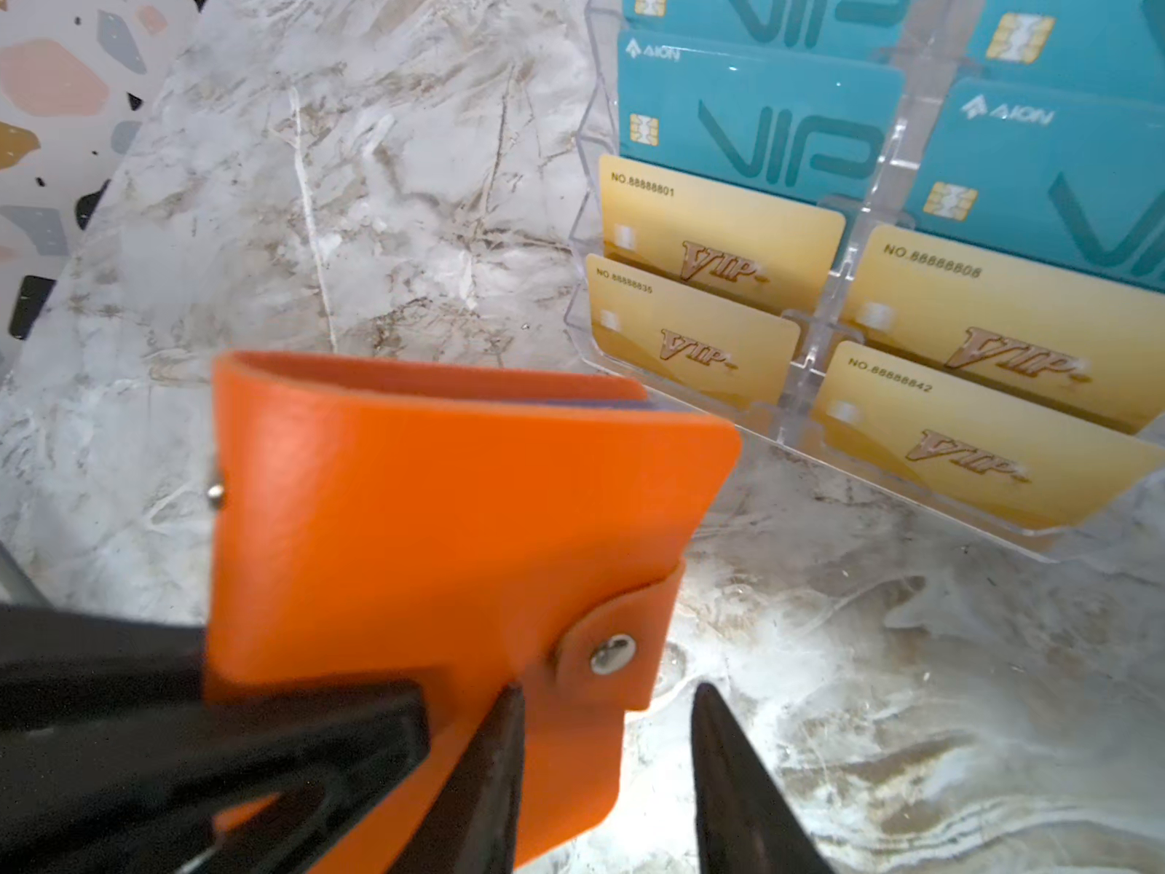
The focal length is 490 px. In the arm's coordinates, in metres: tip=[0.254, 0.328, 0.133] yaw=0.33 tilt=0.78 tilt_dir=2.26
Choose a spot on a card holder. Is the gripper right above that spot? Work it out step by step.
Card holder: at (449, 514)
Spot straight below the gripper: (616, 703)
Error right in the picture ~ -0.007 m
Error up in the picture ~ 0.031 m
Picture right, in the arm's axes = (cos(yaw), sin(yaw)) = (cos(0.33), sin(0.33)) = (0.946, 0.324)
Picture up, in the arm's axes = (-sin(yaw), cos(yaw)) = (-0.324, 0.946)
Move = error right * picture right + error up * picture up = -0.007 * (0.946, 0.324) + 0.031 * (-0.324, 0.946) = (-0.017, 0.027) m
New position = tip + move = (0.254, 0.328) + (-0.017, 0.027) = (0.237, 0.355) m
Length of the move = sqrt((-0.017)**2 + 0.027**2) = 0.032 m
Lined up (within 0.02 m)? 0.032 >= 0.02, so no
